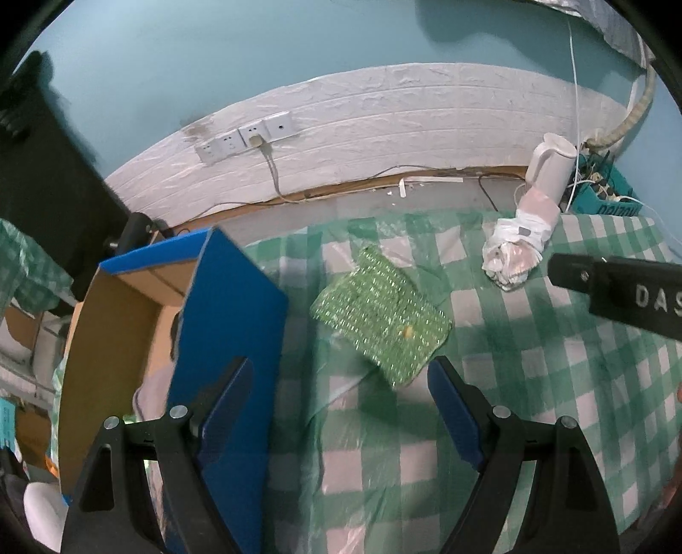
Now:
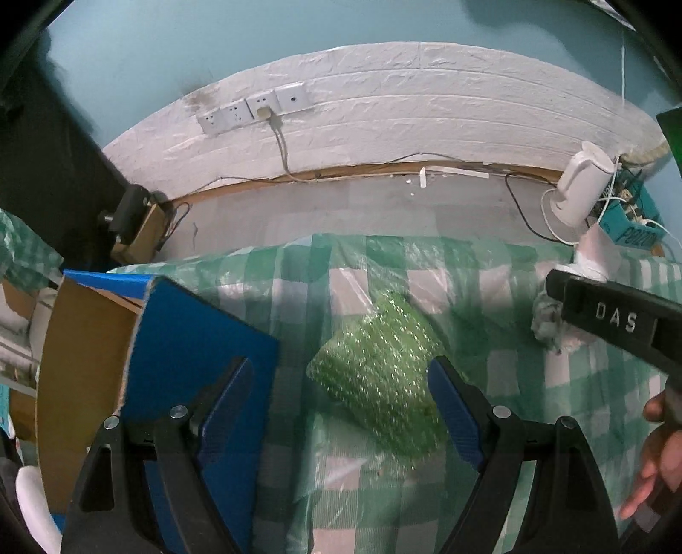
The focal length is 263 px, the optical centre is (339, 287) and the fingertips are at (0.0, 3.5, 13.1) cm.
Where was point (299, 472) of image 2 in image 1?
[308, 398]
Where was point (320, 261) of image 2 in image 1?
[315, 242]
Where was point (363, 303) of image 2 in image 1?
[349, 263]
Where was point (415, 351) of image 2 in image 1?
[389, 287]
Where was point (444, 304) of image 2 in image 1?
[410, 260]
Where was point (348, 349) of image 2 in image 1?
[339, 292]
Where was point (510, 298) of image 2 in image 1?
[463, 250]
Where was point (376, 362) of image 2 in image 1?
[361, 299]
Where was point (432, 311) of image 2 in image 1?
[402, 266]
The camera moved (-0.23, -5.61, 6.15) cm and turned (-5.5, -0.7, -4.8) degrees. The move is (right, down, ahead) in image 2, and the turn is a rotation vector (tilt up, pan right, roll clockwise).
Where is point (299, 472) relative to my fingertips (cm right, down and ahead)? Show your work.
In image 1: (308, 398)
Lens distortion: too large to triangulate
Depth ≈ 14.1 cm
Right of the camera ≈ -2.6 cm
Down from the camera ≈ 12.3 cm
From the fingertips = (right, down, depth) − fingertips = (-2.6, 12.3, 14.1) − (0.0, 3.5, 13.1) = (-2.6, 8.8, 1.0) cm
Between the fingers? no
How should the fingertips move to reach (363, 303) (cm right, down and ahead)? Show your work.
In image 1: (349, 263)
Lens distortion: small
With the camera's turn undone = (349, 263) rotated by (5.5, 0.7, 4.8) degrees = (355, 238)
Shift in y = 238 − 303 = -65 px
Pixels from centre = 238 − 287 = -49 px
Depth = (focal length × move down − pixels from centre × move ahead) / shift = (263 × (-5.61) − (-49) × 6.15) / (-65) = (-1475.43 − (-301.35)) / (-65) = -1174.08 / (-65) = 18.1 cm
Right of the camera = (x − centre x) × depth / focal length = (363 − 339) × 18.1 / 263 = 1.7 cm
Down from the camera = (y − centre y) × depth / focal length = (303 − 287) × 18.1 / 263 = 1.1 cm
From the fingertips = (right, down, depth) − fingertips = (1.7, 1.1, 18.1) − (0.0, 3.5, 13.1) = (1.7, -2.4, 5.0) cm
Between the fingers? no
